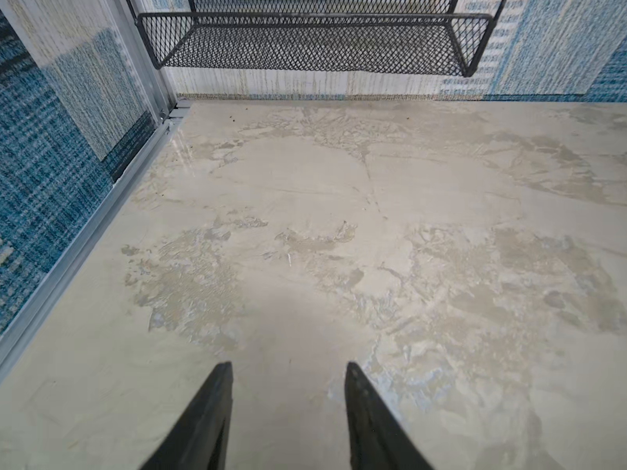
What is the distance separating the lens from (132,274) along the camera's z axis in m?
0.212

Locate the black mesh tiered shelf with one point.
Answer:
(315, 44)

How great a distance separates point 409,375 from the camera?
0.583 feet

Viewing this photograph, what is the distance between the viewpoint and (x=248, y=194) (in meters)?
0.271

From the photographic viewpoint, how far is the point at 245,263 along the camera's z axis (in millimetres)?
222

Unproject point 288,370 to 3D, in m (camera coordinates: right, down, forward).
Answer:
(-0.018, 0.083, 0.175)

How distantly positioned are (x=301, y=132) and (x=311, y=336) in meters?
0.246

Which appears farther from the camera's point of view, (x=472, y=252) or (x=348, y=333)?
(x=472, y=252)

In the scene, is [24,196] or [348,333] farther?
[24,196]

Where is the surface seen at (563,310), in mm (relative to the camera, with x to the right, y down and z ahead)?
(174, 49, 208)

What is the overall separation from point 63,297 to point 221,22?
0.348 metres

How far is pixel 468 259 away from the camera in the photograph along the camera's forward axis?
231mm

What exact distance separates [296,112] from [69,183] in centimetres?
29.7

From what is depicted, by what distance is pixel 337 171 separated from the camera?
29.5cm

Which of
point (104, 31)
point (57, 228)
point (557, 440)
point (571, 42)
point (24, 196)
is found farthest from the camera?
point (571, 42)

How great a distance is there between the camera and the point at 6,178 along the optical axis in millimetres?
215

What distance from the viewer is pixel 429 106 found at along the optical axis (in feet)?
1.244

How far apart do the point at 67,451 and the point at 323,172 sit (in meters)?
0.283
